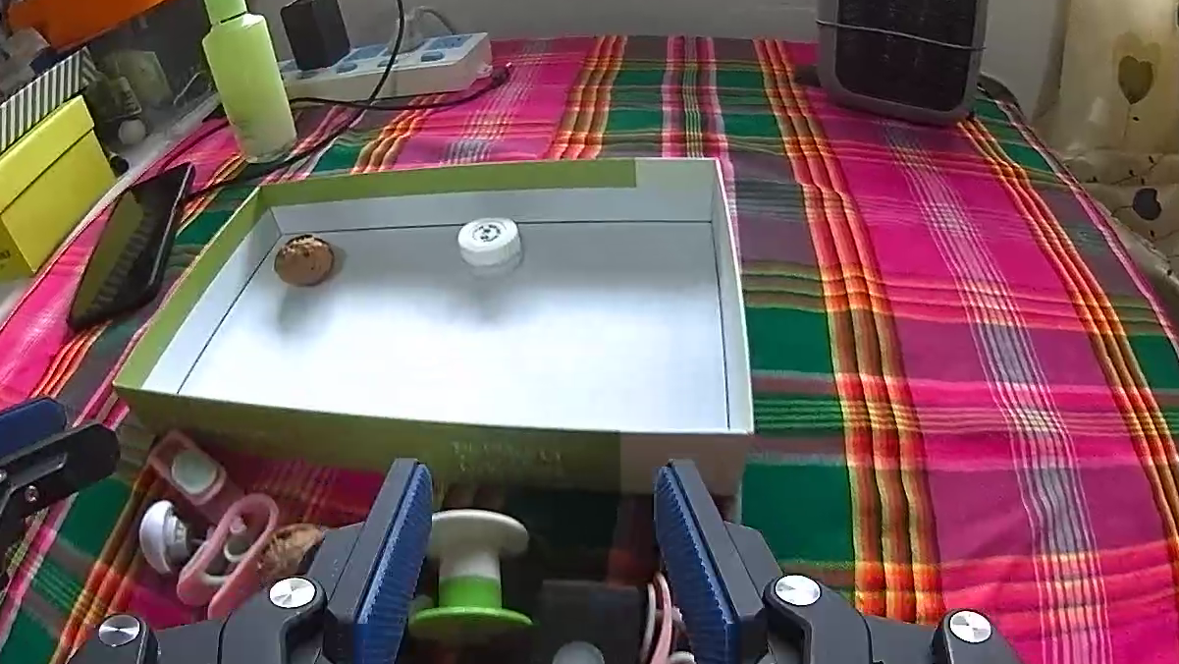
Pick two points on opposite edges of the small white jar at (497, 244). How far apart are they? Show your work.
Physical size ≈ 2.7 cm
Edges: (459, 253), (520, 239)
Apparent size = √((520 - 459)² + (253 - 239)²) = 63 px
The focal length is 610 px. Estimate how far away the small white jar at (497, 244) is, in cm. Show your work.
Distance = focal length × physical size / apparent size = 610 × 2.7 / 63 = 26.1 cm
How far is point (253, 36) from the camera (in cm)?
35.7
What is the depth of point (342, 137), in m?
0.415
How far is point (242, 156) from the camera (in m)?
0.416
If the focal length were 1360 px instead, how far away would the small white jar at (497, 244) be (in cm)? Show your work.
Distance = focal length × physical size / apparent size = 1360 × 2.7 / 63 = 58.3 cm
